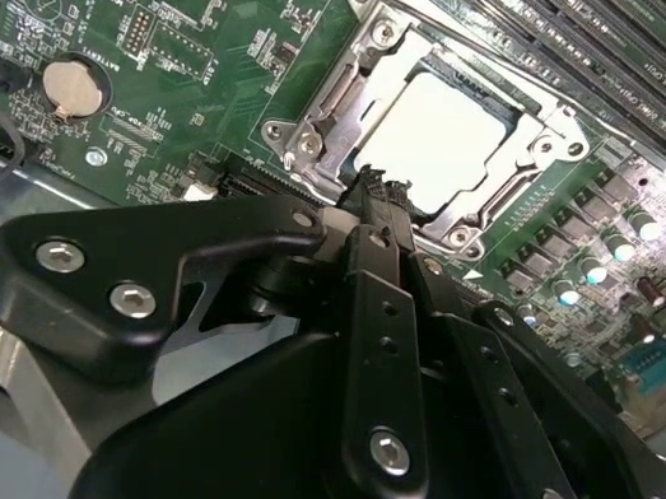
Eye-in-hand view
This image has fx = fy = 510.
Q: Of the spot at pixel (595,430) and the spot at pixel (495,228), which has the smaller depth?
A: The spot at pixel (595,430).
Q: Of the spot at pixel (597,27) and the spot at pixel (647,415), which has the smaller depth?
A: The spot at pixel (597,27).
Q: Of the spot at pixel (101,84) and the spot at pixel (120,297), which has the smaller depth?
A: The spot at pixel (120,297).
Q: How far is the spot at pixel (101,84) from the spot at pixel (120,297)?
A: About 12.9 centimetres.
